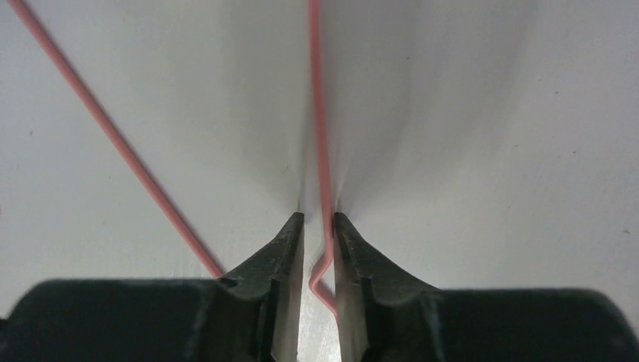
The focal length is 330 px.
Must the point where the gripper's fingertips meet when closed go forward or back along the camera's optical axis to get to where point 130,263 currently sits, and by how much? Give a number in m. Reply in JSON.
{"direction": "forward", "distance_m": 0.021}

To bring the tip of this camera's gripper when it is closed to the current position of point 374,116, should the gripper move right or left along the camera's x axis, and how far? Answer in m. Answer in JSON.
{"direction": "right", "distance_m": 0.023}

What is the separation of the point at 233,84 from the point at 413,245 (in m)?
0.108

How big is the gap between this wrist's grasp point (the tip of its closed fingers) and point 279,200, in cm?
2.0

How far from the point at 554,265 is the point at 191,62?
18.5cm

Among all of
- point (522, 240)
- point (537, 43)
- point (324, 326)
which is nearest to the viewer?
point (537, 43)

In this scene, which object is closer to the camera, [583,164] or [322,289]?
[583,164]

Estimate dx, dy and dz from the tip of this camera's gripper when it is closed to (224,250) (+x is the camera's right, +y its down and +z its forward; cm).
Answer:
(-4.7, 1.8, 1.3)

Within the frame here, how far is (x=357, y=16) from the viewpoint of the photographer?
121 millimetres

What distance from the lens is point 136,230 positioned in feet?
0.533

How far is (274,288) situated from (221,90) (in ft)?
0.311

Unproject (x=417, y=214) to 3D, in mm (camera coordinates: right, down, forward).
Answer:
(43, 15, 147)

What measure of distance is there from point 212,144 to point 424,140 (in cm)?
9.2

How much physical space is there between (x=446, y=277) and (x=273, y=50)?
130mm

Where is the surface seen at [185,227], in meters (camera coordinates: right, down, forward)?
(-0.067, 0.023, 0.159)

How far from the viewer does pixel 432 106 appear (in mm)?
130

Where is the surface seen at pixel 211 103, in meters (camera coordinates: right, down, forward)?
(-0.047, -0.033, 0.137)

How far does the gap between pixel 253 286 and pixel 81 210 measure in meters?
0.141

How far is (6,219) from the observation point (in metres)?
0.167

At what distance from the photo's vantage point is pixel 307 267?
0.162 metres

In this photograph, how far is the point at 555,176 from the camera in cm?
13.5

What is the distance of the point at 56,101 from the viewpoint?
0.467 feet

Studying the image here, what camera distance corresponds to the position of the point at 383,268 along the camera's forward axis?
8.5 cm

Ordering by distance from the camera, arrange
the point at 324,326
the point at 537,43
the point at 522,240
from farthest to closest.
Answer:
the point at 324,326 > the point at 522,240 > the point at 537,43

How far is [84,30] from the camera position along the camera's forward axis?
13.1 centimetres

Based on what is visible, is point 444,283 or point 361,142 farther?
point 444,283

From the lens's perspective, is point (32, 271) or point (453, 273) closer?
point (453, 273)
